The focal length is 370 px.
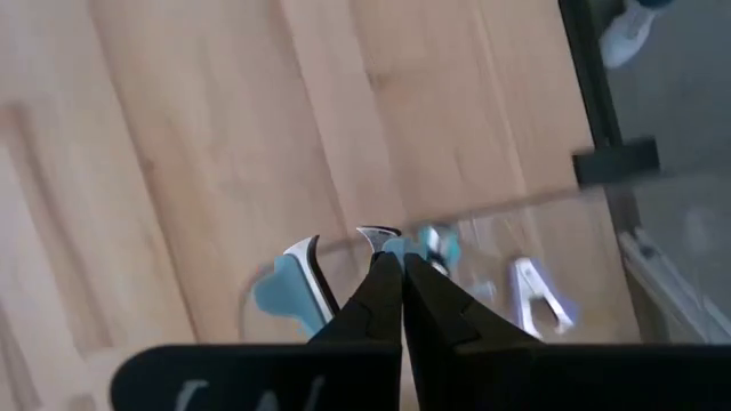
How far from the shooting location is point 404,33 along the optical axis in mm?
276

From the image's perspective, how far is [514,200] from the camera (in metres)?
0.283

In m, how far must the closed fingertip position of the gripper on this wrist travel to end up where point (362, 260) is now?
0.176

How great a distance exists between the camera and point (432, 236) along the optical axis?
27.7cm

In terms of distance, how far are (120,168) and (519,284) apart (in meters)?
0.319

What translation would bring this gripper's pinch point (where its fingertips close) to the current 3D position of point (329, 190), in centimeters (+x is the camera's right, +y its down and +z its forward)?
(-4.0, -3.4, 17.3)

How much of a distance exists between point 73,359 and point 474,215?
33.5 centimetres

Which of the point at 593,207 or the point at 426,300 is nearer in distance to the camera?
the point at 426,300

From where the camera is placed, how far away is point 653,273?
26.2 cm

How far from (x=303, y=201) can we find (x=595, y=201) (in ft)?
0.734

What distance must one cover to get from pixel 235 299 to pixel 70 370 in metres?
0.145

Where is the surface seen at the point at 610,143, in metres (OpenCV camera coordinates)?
(0.184, -0.050, 0.280)

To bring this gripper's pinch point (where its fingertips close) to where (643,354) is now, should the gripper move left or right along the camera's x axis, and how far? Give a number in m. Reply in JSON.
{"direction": "right", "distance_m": 0.017}

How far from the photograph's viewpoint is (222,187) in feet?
0.927

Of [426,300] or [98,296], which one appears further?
[98,296]

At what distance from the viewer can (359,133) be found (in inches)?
11.03

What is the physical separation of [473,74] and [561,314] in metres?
0.196

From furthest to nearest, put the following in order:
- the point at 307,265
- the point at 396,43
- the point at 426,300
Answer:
the point at 396,43
the point at 307,265
the point at 426,300

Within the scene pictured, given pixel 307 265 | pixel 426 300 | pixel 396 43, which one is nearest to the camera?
pixel 426 300

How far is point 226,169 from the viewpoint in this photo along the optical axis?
28.2 cm

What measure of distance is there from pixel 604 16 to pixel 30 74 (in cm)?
43.8

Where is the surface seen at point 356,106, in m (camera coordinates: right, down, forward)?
(-0.009, -0.077, 0.279)

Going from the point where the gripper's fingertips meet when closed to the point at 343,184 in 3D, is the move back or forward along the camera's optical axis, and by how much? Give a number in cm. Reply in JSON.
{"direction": "forward", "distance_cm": 17.3}

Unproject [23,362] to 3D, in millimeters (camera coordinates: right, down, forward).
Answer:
(-273, 121, 290)

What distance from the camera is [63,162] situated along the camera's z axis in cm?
28.2

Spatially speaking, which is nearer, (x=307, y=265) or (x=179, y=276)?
(x=307, y=265)

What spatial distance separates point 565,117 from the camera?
10.99 inches
